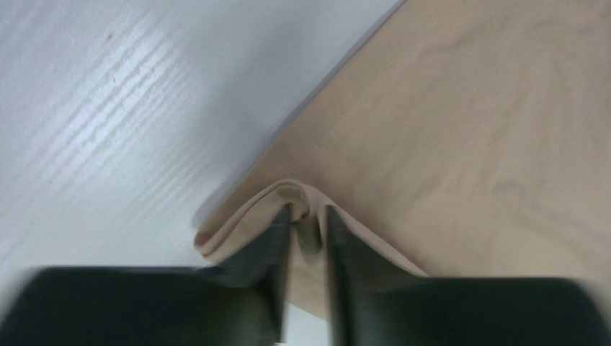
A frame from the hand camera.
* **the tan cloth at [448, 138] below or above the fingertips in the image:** above
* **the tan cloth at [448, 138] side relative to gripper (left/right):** right
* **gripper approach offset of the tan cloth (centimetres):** 7
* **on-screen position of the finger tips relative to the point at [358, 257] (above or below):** above
